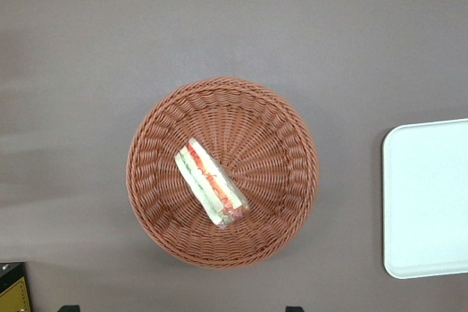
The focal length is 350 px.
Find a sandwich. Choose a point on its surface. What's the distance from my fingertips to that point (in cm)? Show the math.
Where the fingertips would meet: at (185, 311), depth ~ 16.3 cm
Sandwich: at (212, 185), depth ~ 48.9 cm
Ahead = object depth - fingertip depth = 48.9 - 16.3 = 32.6 cm
Right of the fingertips ~ 1.3 cm
Down from the fingertips ~ -7.3 cm
Total distance = sqrt(ahead**2 + right**2 + down**2) = sqrt(32.6**2 + 1.3**2 + (-7.3)**2) = 33.4 cm
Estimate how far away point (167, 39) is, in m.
0.544
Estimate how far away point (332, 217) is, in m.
0.596
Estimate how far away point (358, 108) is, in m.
0.559
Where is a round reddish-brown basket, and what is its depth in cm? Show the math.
Pixel: (281, 125)
Edge pixels: (154, 241), (290, 105)
Size in pixels = sqrt((290 - 154)**2 + (241 - 105)**2) = 192 px
Physical size ~ 29.4 cm
Distance = focal length * physical size / size in pixels = 350 * 29.4 / 192 = 53.6 cm
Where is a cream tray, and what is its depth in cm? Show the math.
Pixel: (441, 197)
Edge pixels: (438, 122), (438, 274)
Size in pixels = 274 - 122 = 152 px
Physical size ~ 26.6 cm
Distance = focal length * physical size / size in pixels = 350 * 26.6 / 152 = 61.2 cm
